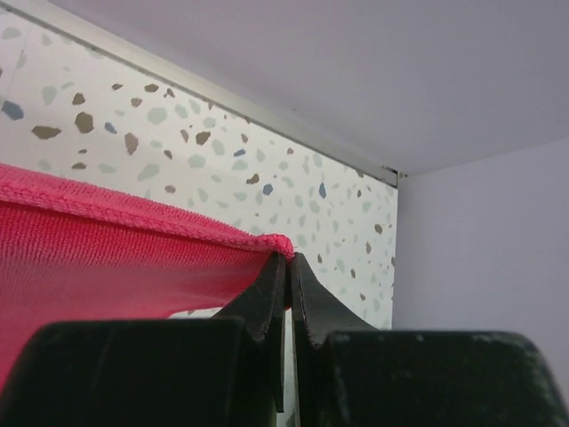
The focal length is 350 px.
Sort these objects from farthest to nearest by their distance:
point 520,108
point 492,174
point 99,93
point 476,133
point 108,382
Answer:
1. point 492,174
2. point 476,133
3. point 520,108
4. point 99,93
5. point 108,382

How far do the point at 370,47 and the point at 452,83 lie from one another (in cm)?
10.4

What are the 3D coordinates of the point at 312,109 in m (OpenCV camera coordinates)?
(0.027, -0.140, 0.450)

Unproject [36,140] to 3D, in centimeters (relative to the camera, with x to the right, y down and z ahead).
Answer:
(-20.9, -6.4, 28.2)

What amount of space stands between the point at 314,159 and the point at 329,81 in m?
0.11

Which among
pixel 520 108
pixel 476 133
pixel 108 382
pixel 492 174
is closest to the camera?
pixel 108 382

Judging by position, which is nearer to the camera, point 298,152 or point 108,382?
point 108,382

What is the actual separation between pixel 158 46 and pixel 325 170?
0.25m

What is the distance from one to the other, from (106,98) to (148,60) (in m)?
0.06

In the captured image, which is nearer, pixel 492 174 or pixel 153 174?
pixel 153 174

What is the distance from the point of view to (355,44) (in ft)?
1.09

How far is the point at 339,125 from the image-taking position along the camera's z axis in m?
0.48

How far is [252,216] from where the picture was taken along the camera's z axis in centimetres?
40.3

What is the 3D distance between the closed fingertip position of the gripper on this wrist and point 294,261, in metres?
0.02

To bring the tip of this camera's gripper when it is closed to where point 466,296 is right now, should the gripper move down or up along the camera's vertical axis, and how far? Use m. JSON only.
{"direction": "down", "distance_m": 0.094}

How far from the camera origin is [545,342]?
0.42m

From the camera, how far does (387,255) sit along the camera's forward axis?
547 mm

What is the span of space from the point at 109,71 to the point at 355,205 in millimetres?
346

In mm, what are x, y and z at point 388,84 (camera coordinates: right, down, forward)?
(107, -148, 383)

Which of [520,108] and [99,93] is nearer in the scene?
[99,93]

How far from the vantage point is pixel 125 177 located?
32.2 cm

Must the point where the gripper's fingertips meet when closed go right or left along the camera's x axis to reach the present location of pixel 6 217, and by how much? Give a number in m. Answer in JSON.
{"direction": "left", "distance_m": 0.106}

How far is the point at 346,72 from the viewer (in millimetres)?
372

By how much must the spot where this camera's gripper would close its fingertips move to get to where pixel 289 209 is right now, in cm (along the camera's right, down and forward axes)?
(-0.1, -3.0, 28.7)

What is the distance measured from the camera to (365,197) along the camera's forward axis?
531mm

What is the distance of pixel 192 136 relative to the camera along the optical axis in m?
0.37

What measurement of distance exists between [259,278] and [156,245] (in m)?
0.06
